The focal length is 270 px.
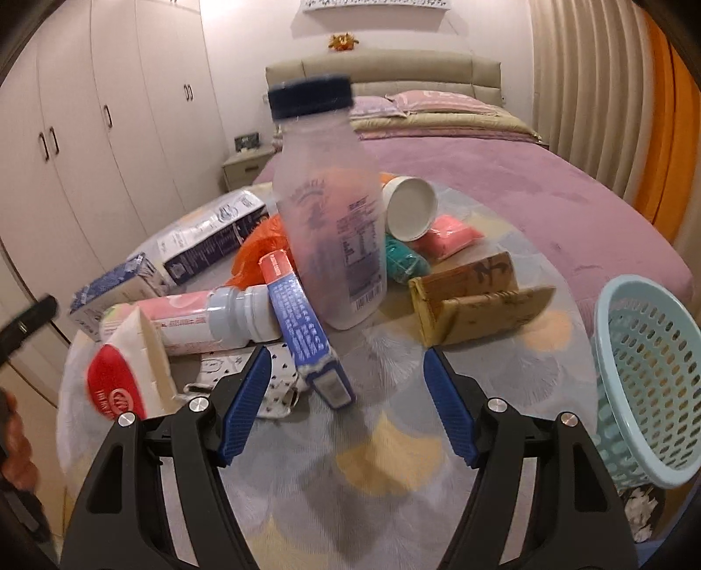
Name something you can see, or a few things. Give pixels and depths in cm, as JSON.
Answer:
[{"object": "round table", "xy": [503, 364], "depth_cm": 15.5}]

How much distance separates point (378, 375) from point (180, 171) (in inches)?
71.13

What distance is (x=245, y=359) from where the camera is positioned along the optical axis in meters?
0.178

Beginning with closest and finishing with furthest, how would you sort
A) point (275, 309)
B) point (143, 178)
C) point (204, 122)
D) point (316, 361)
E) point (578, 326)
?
1. point (316, 361)
2. point (275, 309)
3. point (578, 326)
4. point (143, 178)
5. point (204, 122)

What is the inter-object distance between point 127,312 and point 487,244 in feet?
1.087

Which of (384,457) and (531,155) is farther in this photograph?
(531,155)

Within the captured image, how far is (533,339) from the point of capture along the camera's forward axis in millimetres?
163

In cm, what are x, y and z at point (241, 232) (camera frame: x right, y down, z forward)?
(-12.2, -6.0, 28.3)

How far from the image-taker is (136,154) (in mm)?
925

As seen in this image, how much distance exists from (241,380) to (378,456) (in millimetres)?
91

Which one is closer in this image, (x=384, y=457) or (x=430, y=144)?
(x=384, y=457)

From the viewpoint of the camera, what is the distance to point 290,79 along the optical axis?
60.82 inches

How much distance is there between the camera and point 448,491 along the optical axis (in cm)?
10.6

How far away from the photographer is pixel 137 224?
1.006m

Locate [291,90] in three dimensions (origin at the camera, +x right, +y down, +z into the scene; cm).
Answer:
(-2.5, -8.1, 9.0)

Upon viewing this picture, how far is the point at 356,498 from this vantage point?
11.1 centimetres

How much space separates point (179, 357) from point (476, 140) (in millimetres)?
1654

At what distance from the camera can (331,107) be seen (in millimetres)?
95
